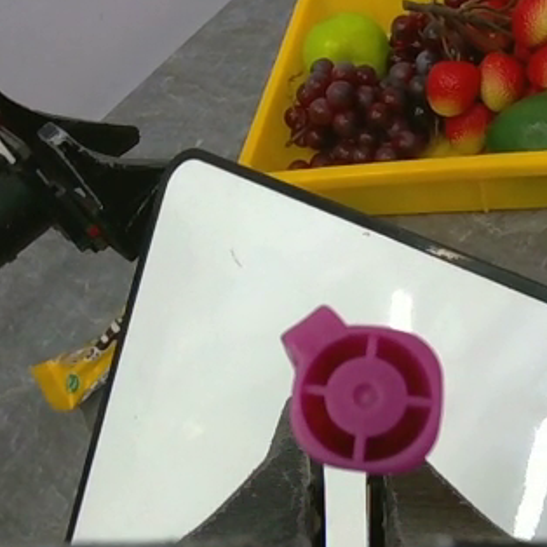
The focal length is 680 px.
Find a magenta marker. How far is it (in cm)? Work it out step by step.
Location: (368, 384)
Edge pixels: (295, 379), (440, 408)
Size in the image = sqrt((440 - 295)**2 + (408 - 379)**2) = 148 px
Real size ~ 1.7 cm
Depth = focal length * real size / size in the image = 680 * 1.7 / 148 = 7.8 cm
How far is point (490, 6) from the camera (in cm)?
49.7
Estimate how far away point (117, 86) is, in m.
0.794
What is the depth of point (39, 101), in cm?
74.4
